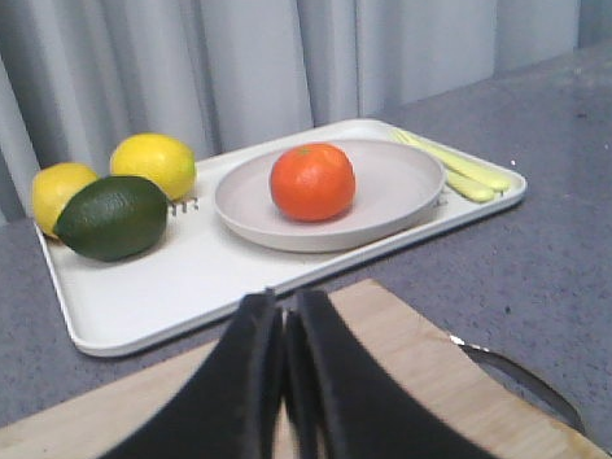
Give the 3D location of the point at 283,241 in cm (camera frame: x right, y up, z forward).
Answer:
(-1.7, -0.9, 46.7)

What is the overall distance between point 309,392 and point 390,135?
0.602 m

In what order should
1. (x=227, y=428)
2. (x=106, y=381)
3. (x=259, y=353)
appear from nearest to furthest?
(x=227, y=428)
(x=259, y=353)
(x=106, y=381)

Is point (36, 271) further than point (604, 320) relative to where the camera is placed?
Yes

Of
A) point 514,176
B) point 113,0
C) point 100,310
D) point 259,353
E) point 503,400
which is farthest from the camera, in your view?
point 113,0

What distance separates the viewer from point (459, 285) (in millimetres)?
430

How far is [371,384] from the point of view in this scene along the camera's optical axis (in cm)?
8.4

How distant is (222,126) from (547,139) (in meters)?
0.340

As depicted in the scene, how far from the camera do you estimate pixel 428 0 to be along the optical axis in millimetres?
734

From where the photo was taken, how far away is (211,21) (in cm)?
63.8

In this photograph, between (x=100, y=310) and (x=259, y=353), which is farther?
(x=100, y=310)

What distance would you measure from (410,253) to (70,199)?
258 mm

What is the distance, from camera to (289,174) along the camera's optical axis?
1.644 feet

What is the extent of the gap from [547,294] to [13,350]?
339mm

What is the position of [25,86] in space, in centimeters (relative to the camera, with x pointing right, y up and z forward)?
(-26.3, 13.4, 58.5)

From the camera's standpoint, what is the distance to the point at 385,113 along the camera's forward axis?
767 mm

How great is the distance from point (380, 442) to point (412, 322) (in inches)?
12.28

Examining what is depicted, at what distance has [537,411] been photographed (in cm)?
30.9

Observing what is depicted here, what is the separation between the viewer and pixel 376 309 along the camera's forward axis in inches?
15.37

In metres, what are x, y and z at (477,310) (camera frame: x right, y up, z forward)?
(0.106, -0.050, 0.404)

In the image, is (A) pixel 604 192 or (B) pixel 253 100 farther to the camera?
(B) pixel 253 100

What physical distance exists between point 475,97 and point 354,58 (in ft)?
0.586

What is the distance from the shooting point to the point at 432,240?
1.604 feet
